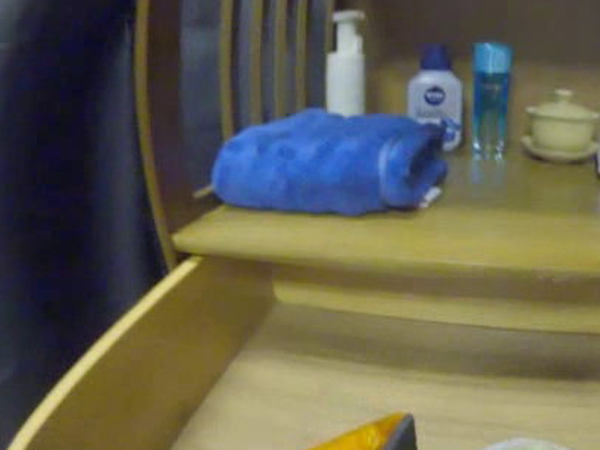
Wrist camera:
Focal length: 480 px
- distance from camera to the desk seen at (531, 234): 0.29 m
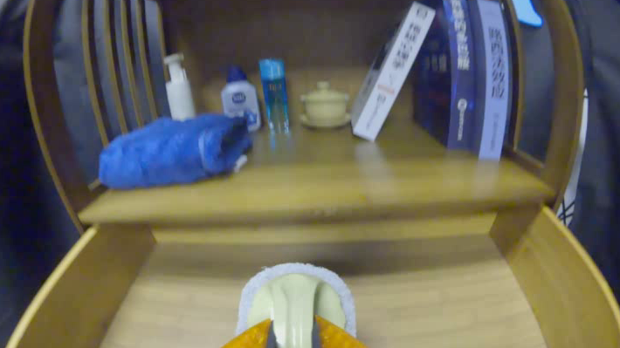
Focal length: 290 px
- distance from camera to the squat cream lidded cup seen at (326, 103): 0.43 m
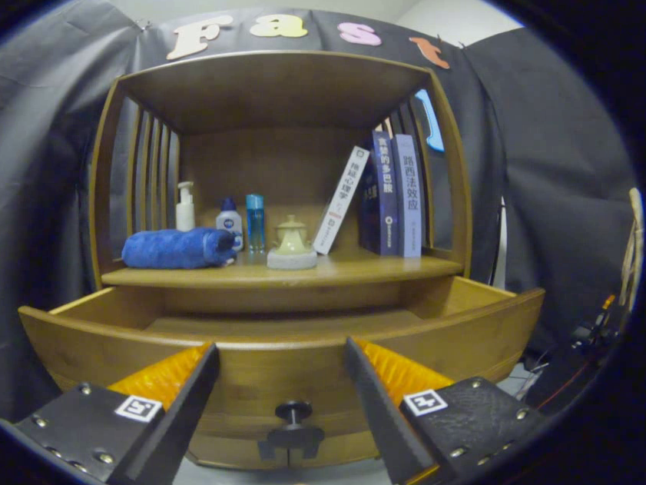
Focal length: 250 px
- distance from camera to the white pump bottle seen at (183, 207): 0.50 m
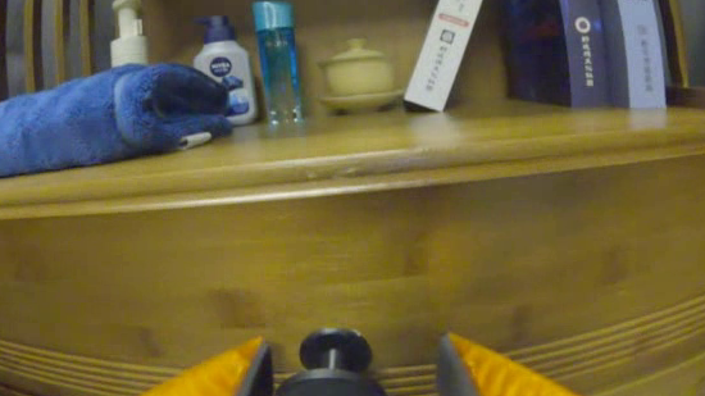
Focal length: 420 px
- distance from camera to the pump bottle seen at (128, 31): 0.38 m
